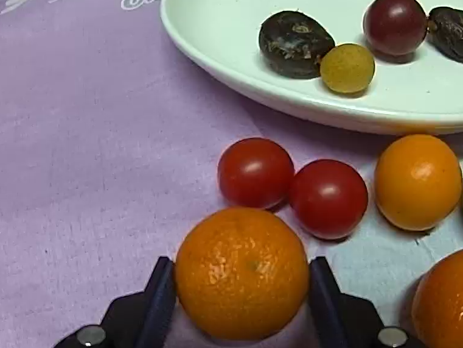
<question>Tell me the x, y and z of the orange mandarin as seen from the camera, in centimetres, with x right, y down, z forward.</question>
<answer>[0.0, 2.9, 10.3]</answer>
